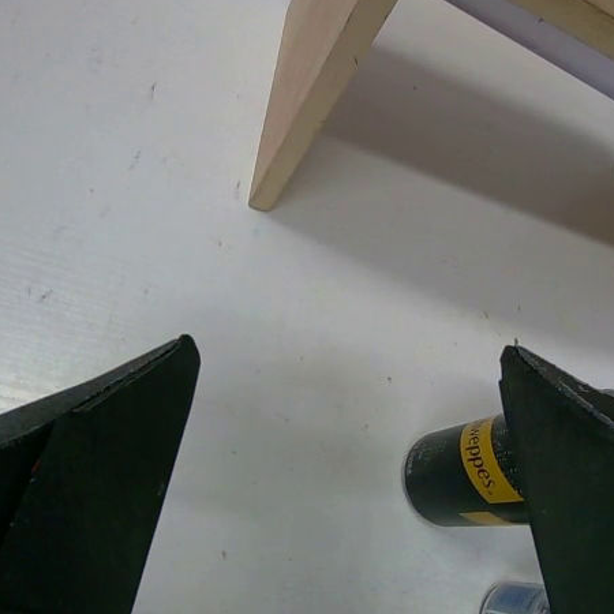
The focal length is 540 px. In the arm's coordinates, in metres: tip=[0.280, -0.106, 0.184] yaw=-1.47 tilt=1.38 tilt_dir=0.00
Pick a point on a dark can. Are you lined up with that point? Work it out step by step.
Dark can: pixel (459, 471)
Going straight down, the gripper lands at: (207, 450)
Gap right in the image ≈ 0.118 m
Gap up in the image ≈ -0.009 m
Image right, in the arm's axes = (cos(yaw), sin(yaw)) = (cos(-1.47), sin(-1.47)) = (0.101, -0.995)
Image up, in the arm's axes = (-sin(yaw), cos(yaw)) = (0.995, 0.101)
Move = gap right × image right + gap up × image up = 0.118 × (0.101, -0.995) + (-0.009) × (0.995, 0.101) = (0.003, -0.118) m
Goal = tip + move = (0.280, -0.106) + (0.003, -0.118) = (0.283, -0.224) m
Distance to move = √(0.003² + (-0.118)²) = 0.118 m
Lined up (within 0.02 m)? 0.118 ≥ 0.02, so no
